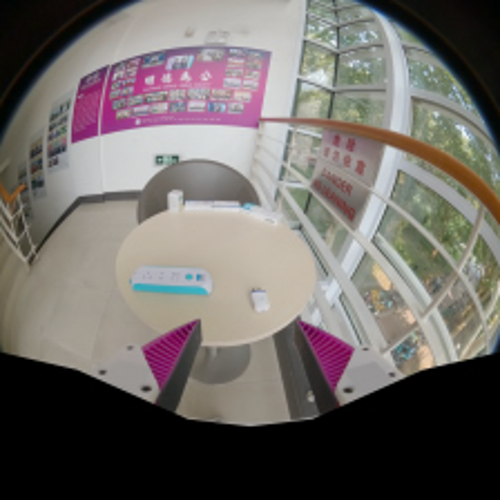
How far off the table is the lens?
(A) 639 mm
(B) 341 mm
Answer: B
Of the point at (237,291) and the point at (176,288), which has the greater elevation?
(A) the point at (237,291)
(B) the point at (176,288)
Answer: B
